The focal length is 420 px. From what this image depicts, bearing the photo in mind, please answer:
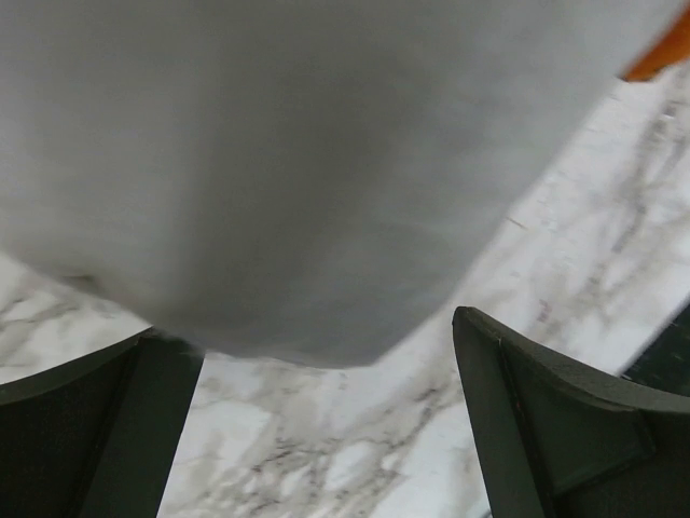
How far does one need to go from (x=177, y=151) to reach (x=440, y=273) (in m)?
0.149

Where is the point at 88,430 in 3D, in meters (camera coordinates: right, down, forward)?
(-0.051, 0.032, 0.081)

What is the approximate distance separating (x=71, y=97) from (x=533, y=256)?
24.9 cm

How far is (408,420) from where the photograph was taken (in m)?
0.268

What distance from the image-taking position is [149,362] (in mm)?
105

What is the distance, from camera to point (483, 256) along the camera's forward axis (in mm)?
243

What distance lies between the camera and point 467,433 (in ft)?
0.905

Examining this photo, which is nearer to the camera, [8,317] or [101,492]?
[101,492]

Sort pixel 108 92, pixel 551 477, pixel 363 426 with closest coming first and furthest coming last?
pixel 551 477 → pixel 108 92 → pixel 363 426

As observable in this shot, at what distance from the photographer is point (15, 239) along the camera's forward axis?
205mm

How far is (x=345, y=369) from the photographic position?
9.95 inches

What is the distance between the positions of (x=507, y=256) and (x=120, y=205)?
0.206 meters

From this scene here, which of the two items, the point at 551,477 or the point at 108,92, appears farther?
the point at 108,92

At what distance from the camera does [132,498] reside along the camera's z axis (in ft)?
0.318

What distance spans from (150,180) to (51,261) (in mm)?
71

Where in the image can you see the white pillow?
(291,162)

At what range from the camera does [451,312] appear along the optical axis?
251 mm

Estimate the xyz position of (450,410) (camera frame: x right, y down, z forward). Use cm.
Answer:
(6.5, 9.3, 26.9)
